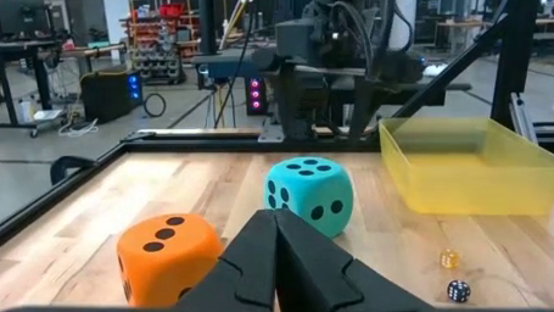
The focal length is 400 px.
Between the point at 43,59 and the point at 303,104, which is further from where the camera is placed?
the point at 43,59

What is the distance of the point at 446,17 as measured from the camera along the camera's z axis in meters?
4.601

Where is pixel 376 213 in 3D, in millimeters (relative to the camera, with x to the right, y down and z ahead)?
(130, 76, 535)

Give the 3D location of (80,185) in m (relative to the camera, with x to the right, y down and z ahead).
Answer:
(-0.332, 0.050, 0.637)

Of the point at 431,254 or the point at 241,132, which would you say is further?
the point at 241,132

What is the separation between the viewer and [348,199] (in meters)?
0.470

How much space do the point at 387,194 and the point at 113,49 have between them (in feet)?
16.014

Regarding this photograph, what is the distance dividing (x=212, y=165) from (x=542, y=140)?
0.594m

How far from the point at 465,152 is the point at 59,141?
4180mm

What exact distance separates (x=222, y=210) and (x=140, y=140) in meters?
0.373

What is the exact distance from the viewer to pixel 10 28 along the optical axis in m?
3.720

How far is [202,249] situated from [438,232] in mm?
307

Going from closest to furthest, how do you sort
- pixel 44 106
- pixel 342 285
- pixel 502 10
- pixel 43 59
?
pixel 342 285 < pixel 502 10 < pixel 43 59 < pixel 44 106

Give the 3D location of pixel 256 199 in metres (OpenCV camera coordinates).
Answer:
(-0.032, 0.063, 0.580)

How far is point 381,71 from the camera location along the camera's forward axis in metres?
0.388

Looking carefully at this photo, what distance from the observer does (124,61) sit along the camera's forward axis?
200.16 inches

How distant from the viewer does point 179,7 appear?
4.831 metres

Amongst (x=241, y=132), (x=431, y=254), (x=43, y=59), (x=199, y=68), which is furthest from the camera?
(x=43, y=59)

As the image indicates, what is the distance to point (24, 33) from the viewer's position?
3.856 meters

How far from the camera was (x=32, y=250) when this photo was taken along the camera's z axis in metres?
0.451

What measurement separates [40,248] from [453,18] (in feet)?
16.440

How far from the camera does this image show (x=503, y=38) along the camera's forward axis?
694mm

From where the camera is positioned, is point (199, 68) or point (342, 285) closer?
point (342, 285)
